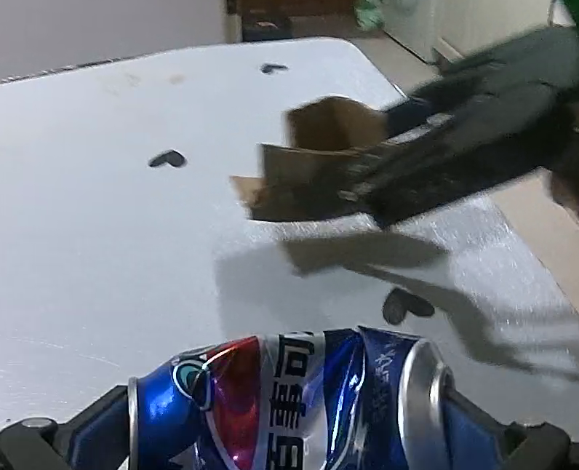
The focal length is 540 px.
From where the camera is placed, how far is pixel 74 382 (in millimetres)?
235

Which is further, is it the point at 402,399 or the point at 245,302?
the point at 245,302

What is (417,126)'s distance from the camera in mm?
292

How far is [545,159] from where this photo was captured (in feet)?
0.60

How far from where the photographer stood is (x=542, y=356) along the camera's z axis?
243 millimetres

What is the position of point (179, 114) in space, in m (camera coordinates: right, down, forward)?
(-0.094, -0.104, 0.455)

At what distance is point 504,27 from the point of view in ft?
6.11

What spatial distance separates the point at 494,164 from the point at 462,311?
0.350 ft

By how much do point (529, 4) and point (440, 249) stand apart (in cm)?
177.1

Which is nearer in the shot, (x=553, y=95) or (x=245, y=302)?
(x=553, y=95)

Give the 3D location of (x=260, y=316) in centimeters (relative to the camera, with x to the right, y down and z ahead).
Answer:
(-1.5, 4.1, 26.9)

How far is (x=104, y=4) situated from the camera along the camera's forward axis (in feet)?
3.26

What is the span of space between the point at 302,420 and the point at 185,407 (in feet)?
0.09

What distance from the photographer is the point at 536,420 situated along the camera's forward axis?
21.6 centimetres

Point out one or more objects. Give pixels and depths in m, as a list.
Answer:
- crushed blue Pepsi can (286, 429): 0.126 m

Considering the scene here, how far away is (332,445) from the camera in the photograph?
0.402 ft

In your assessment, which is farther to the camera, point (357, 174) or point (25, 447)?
point (357, 174)

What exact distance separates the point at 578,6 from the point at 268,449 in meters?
0.17
